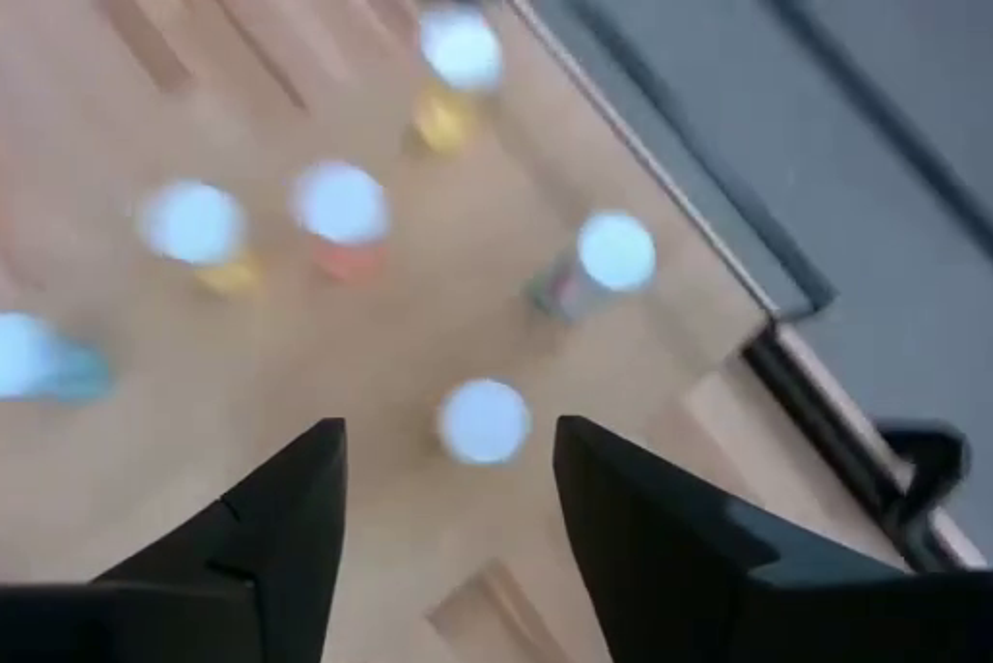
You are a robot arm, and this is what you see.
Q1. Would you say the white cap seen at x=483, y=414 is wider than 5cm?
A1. No.

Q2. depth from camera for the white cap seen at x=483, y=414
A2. It's roughly 20.0cm from the lens.

